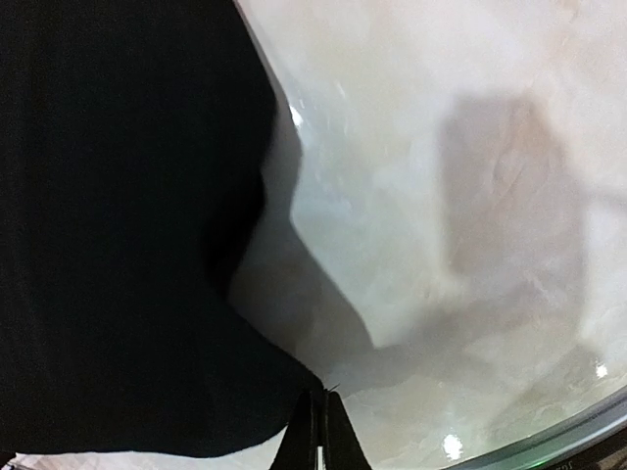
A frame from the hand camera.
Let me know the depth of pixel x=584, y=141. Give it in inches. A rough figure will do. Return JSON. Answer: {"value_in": 3}
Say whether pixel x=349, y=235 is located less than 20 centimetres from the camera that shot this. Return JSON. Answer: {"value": true}
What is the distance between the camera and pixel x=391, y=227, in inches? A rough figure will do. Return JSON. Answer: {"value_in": 4}
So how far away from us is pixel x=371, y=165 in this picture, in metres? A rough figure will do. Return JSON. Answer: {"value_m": 0.09}
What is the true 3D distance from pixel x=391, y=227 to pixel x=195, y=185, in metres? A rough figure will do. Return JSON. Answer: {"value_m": 0.06}
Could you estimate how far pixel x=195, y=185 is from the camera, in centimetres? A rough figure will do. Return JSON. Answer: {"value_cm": 10}
